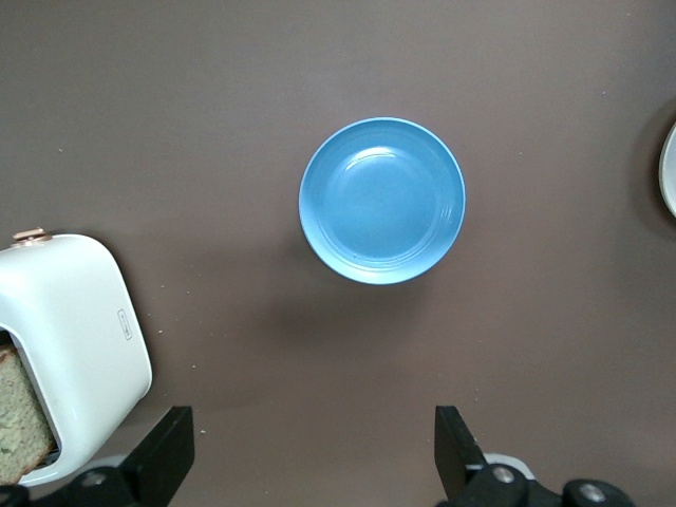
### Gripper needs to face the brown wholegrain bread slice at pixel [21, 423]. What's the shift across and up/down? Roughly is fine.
Left: 28 cm, then down: 10 cm

